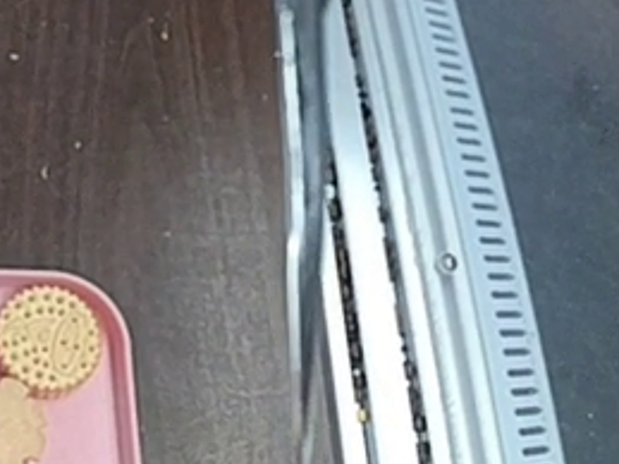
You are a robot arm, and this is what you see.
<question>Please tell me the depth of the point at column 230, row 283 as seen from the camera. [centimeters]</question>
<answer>about 38.9 centimeters</answer>
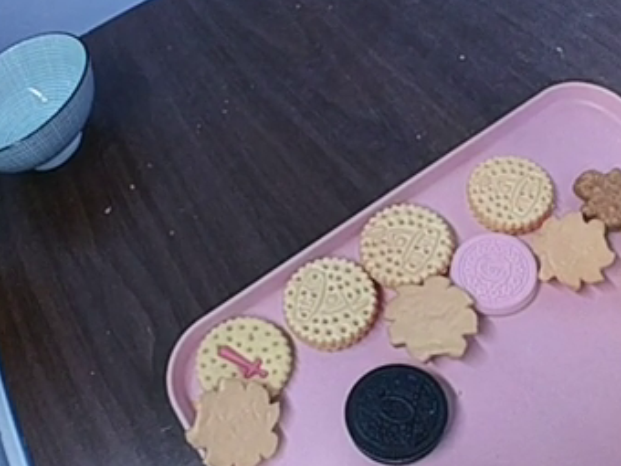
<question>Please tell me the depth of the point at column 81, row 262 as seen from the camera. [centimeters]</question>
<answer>about 36.1 centimeters</answer>
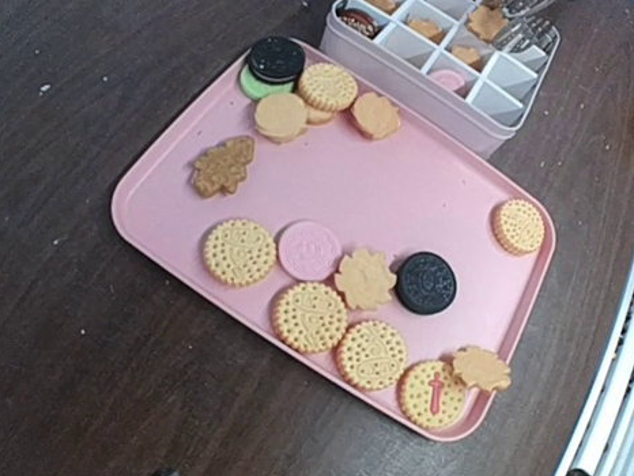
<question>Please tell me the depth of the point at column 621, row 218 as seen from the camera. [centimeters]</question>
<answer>about 39.6 centimeters</answer>
